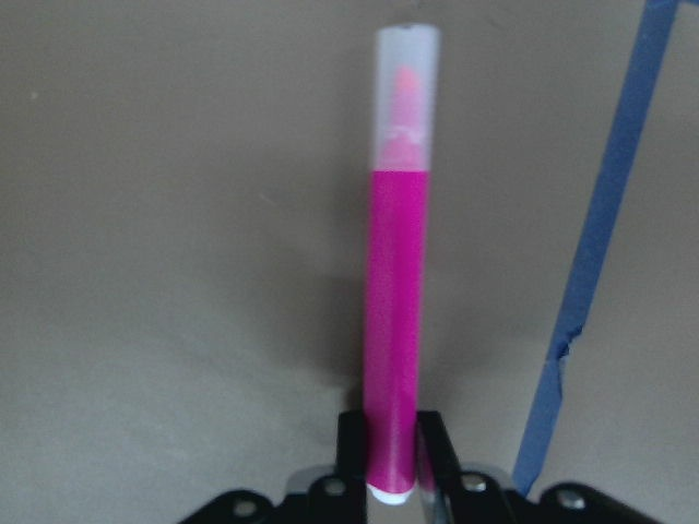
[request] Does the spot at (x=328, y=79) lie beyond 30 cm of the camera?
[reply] no
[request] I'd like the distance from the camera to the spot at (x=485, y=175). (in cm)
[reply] 14.9 cm, roughly.
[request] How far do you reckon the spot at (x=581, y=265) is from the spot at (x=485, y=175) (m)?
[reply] That's roughly 0.043 m.
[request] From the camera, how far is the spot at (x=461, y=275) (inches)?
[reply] Roughly 6.1 in.
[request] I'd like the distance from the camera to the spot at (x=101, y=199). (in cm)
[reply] The spot at (x=101, y=199) sits about 13.9 cm away.
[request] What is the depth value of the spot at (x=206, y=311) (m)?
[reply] It's about 0.148 m away.
